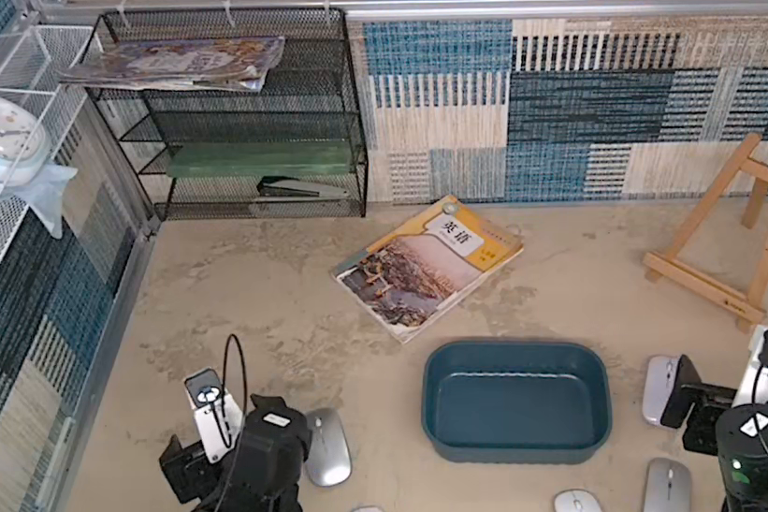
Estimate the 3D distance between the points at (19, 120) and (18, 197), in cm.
9.0
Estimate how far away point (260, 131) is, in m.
1.127
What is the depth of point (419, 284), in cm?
110.7
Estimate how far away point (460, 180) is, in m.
1.227
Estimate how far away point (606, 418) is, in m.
0.914
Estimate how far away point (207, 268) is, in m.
1.154
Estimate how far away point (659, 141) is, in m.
1.180
